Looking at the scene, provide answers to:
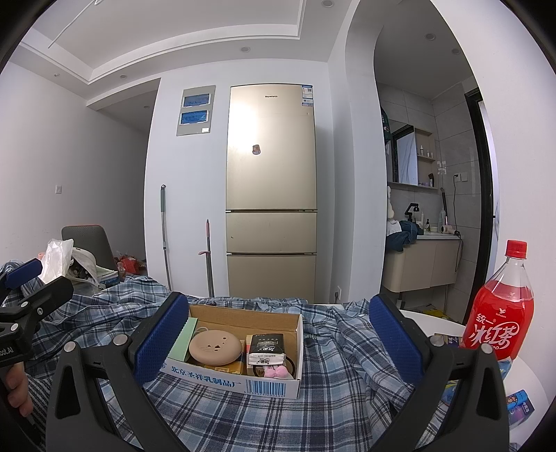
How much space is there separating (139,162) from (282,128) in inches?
123.36

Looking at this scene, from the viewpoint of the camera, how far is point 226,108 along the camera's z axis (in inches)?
63.11

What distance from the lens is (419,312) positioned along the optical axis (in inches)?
65.45

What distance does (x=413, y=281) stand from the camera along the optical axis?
131.5 cm

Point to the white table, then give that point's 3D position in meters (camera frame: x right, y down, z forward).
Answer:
[448,325], at (0.384, 0.209, 0.328)

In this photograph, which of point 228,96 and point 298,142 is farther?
point 228,96

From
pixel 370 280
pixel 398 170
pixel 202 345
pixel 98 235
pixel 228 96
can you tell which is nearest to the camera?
pixel 202 345

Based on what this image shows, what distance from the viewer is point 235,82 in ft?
5.17

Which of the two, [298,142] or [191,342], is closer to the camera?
[191,342]

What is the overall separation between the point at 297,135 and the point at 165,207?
1.26 metres

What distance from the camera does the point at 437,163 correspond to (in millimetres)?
1637

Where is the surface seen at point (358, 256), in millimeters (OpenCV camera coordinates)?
(521, 159, 1308)

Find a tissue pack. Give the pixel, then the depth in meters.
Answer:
(266, 349), 0.251 meters

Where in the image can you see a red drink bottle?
[500, 313]

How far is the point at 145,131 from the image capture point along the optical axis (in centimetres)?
296.8

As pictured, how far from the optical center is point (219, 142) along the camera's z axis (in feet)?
5.37

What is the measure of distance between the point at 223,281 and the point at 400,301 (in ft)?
5.39

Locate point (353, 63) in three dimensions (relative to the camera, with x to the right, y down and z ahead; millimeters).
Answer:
(567, -1255, 1144)

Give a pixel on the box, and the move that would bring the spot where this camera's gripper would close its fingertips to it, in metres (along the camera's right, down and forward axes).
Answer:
(243, 381), offset (-0.042, 0.144, 0.082)

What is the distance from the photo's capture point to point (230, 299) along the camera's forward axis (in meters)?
0.48

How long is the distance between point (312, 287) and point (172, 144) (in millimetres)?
1648
